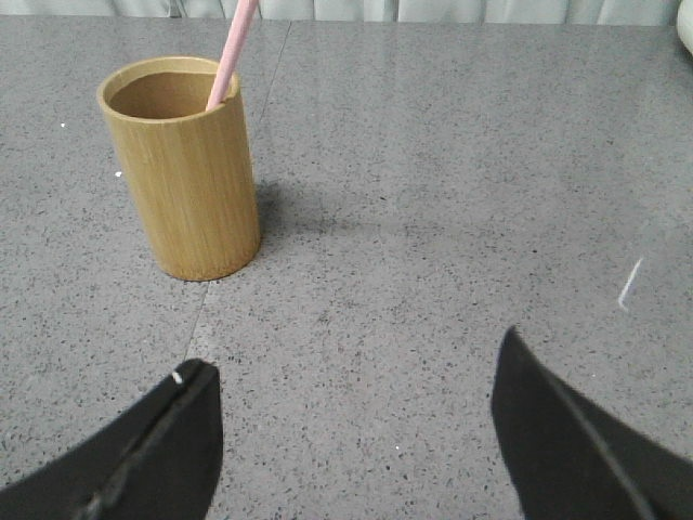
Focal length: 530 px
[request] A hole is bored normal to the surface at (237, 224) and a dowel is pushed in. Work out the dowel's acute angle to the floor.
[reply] about 2°
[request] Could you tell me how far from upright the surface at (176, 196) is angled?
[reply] about 1°
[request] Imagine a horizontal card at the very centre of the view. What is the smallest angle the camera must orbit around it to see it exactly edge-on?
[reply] about 46°
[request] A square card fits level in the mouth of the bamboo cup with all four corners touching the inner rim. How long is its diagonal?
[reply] about 76 mm
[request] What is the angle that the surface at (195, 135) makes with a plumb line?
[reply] about 0°
